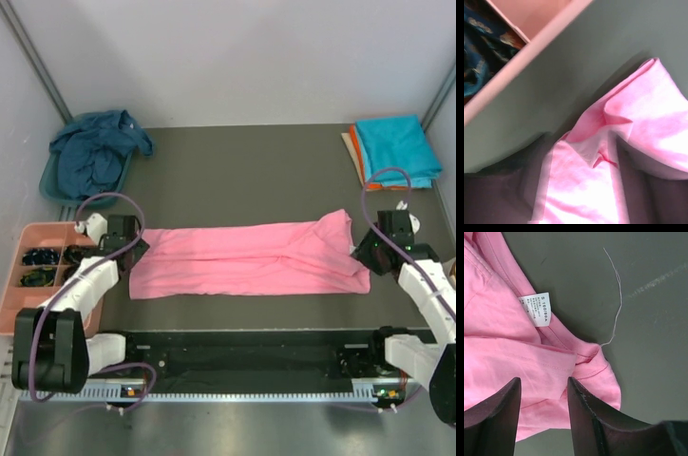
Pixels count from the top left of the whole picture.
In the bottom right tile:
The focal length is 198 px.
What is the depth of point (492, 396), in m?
0.104
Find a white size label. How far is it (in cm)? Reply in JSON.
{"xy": [537, 309], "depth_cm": 18.6}
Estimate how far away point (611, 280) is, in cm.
16.5
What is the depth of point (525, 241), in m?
0.174
